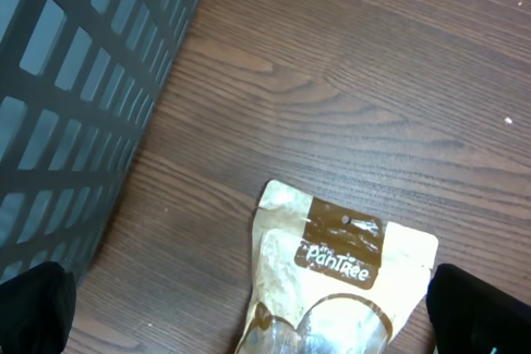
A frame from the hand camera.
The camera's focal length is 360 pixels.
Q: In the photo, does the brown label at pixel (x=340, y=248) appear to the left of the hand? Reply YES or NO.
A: NO.
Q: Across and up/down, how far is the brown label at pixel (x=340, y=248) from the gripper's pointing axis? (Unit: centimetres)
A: right: 8.7 and down: 13.0
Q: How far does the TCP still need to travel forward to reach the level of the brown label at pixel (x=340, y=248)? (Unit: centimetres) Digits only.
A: 16.7
